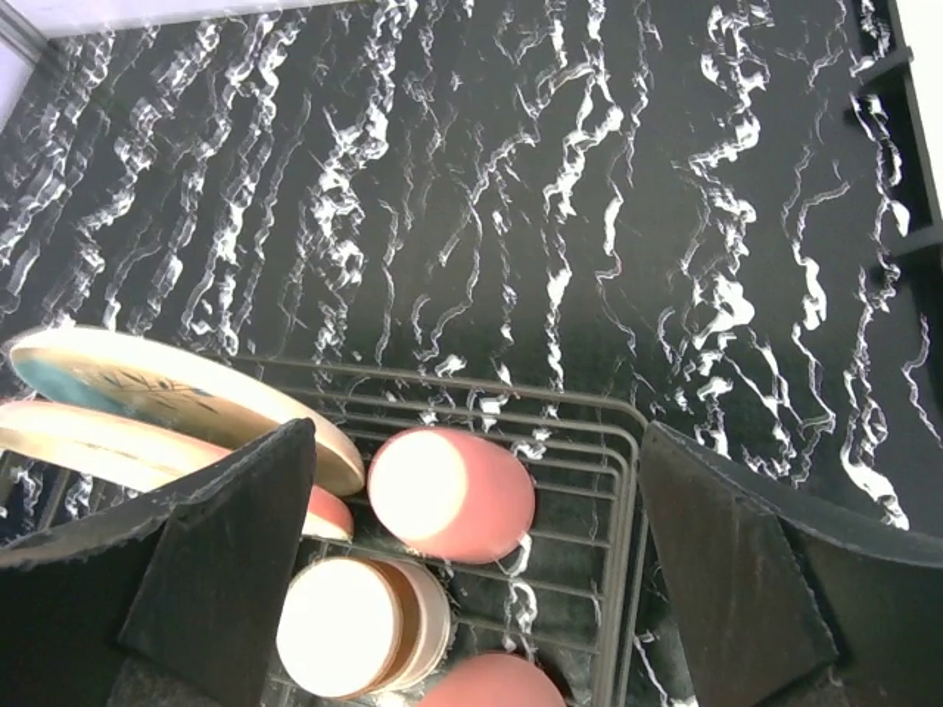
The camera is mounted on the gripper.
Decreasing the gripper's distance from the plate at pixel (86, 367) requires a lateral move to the left.
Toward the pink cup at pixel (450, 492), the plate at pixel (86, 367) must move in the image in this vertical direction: down.
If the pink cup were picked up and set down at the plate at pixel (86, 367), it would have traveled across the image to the left.
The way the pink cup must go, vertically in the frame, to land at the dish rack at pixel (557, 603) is down.
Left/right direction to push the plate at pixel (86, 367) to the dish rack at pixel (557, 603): right.
